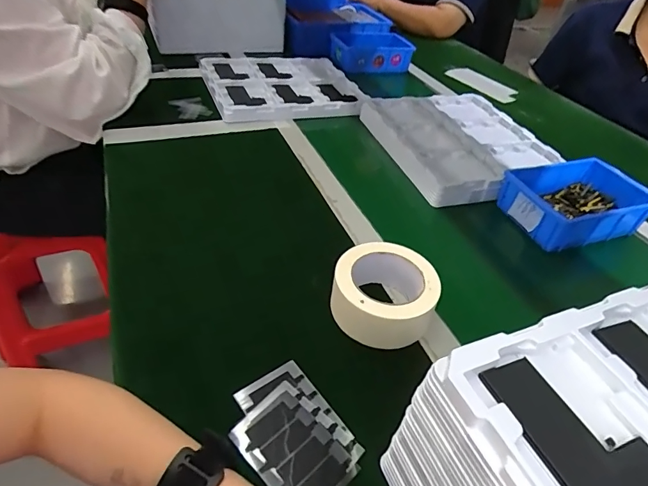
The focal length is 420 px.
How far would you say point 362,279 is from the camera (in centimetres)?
50.0

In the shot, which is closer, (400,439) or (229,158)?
(400,439)

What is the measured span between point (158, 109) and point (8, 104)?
248 millimetres

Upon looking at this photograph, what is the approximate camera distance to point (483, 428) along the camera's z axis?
8.99 inches

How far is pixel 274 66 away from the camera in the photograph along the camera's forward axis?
101.3 centimetres

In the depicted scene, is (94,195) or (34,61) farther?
(94,195)

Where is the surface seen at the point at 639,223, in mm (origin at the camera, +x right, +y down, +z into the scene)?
(468, -29, 626)

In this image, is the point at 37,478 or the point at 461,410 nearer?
the point at 461,410

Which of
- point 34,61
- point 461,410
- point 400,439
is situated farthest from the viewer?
point 34,61

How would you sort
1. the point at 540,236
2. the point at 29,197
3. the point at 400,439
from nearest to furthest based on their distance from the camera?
the point at 400,439
the point at 540,236
the point at 29,197

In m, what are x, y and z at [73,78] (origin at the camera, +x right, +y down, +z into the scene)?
(-0.435, -0.285, 0.731)

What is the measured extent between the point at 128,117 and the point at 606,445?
2.660 feet

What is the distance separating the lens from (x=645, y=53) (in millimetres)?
1021

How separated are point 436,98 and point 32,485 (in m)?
1.26

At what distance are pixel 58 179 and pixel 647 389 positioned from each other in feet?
3.16

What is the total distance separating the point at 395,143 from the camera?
2.437 ft

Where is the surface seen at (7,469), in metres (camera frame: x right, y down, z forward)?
(-0.732, 0.524, 0.975)

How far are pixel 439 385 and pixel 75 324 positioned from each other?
109.5 cm

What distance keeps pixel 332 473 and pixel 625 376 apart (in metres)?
0.22

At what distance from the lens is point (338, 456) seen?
348mm

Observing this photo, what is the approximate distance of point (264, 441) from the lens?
35.1 centimetres

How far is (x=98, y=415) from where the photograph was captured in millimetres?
313

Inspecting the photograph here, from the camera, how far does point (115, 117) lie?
0.77 meters
